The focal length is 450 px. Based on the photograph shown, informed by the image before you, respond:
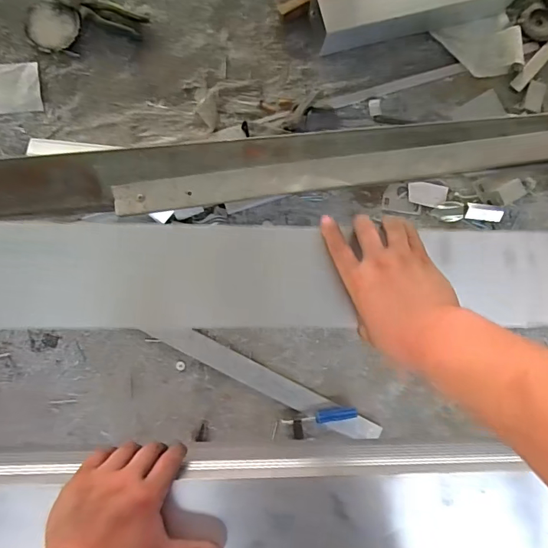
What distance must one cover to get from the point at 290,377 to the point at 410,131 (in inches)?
22.49

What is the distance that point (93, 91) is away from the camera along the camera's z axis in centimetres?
99.0

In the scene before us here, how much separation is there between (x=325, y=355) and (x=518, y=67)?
31.39 inches

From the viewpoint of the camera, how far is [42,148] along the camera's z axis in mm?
954

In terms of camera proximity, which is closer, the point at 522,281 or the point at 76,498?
the point at 76,498

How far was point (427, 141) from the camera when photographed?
65.0cm

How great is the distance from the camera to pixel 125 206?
611 millimetres

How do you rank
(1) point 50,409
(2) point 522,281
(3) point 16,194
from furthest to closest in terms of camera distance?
(1) point 50,409 → (3) point 16,194 → (2) point 522,281

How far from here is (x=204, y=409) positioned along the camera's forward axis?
96.8cm

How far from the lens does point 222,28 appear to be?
0.999m

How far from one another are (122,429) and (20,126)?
2.227ft

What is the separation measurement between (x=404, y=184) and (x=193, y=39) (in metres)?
0.570

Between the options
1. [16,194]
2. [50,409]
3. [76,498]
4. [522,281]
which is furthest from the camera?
[50,409]

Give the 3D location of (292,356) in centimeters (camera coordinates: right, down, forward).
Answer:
(4.1, 17.9, 99.3)

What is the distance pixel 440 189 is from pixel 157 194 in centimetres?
68.3

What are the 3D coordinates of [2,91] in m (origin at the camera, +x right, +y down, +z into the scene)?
(-0.581, -0.392, 0.981)

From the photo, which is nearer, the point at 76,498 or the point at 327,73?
the point at 76,498

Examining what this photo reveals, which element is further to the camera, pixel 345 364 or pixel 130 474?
pixel 345 364

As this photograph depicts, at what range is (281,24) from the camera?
3.289 ft

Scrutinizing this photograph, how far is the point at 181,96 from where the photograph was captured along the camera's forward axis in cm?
99.0

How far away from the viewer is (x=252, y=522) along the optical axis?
46.6 centimetres

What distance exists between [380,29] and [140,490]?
99.2 cm

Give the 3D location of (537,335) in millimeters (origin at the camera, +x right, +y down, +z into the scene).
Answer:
(609, 143, 1028)
